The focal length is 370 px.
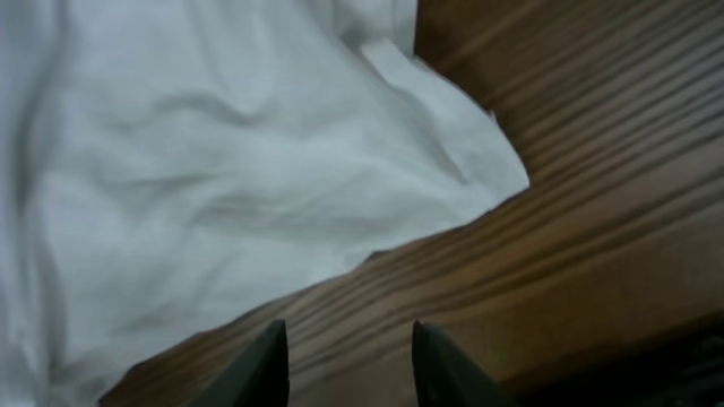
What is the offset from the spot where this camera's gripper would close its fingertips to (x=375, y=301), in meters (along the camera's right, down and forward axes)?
(0.011, 0.029, 0.142)

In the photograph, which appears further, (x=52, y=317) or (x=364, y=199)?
(x=52, y=317)

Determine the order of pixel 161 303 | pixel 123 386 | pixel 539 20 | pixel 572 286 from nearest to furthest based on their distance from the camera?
pixel 539 20
pixel 572 286
pixel 161 303
pixel 123 386

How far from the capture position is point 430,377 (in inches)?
2.94

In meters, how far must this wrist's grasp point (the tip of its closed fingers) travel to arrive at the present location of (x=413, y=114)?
0.12

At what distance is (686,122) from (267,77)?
20.4 cm

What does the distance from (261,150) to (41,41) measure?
11.9 centimetres

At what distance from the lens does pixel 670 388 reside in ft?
0.70

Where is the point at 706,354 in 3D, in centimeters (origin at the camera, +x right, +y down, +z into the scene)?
(21.0, 9.2, 22.0)

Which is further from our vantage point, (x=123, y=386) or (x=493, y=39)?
(x=123, y=386)

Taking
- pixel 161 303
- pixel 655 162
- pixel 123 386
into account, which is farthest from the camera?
pixel 123 386

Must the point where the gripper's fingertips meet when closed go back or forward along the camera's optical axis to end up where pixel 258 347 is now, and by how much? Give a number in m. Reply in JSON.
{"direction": "back", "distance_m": 0.020}

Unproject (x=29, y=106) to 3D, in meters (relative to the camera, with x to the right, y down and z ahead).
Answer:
(-0.177, -0.051, 0.196)

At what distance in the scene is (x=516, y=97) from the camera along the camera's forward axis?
17.6 cm

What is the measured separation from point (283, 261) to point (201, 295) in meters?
0.07

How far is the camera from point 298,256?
0.739 ft

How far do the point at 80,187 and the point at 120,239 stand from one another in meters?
0.04

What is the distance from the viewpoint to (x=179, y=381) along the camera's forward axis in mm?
286

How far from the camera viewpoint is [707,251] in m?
0.20

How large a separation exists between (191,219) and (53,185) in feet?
0.28

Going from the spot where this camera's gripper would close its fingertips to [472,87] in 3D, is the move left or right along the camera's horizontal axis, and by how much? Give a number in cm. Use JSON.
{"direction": "right", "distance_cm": 5.5}

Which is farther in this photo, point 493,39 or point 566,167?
point 566,167

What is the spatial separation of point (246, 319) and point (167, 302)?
55 mm

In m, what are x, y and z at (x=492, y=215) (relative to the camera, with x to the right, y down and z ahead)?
(0.075, 0.007, 0.204)

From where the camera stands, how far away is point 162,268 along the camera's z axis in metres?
0.24

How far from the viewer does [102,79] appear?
18.6 centimetres

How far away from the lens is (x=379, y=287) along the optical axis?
232mm
